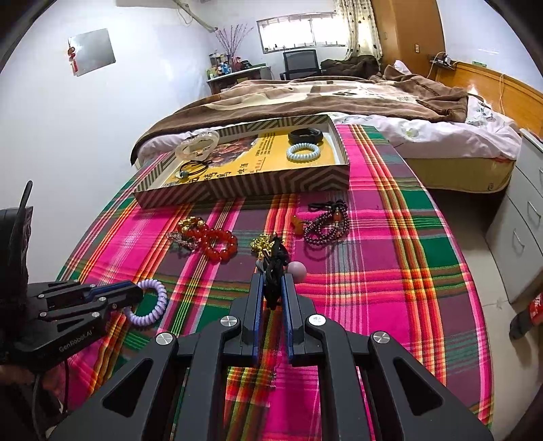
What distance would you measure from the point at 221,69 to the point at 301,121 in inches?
102.90

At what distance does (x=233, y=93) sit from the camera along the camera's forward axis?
3.501 feet

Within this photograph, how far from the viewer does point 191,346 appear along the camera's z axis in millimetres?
65

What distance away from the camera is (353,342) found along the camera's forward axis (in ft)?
0.216

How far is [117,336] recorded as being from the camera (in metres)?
0.146

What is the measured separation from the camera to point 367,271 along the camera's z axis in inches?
6.18

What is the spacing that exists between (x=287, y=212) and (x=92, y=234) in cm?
37.2

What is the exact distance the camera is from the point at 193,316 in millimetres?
157

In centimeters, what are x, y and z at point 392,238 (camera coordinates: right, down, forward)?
(11.6, 1.1, 17.3)

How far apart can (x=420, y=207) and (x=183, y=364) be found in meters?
0.253

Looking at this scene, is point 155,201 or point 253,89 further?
point 253,89

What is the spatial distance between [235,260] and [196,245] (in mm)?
50

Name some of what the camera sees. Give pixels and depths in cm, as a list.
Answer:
- black corded charm (273,271): 12.2 cm

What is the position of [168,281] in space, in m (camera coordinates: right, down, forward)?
(-0.103, 0.054, 0.189)

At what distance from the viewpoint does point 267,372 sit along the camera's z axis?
0.116m

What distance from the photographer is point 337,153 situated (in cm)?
30.2

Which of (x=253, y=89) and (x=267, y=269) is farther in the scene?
(x=253, y=89)

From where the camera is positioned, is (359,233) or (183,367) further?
(359,233)
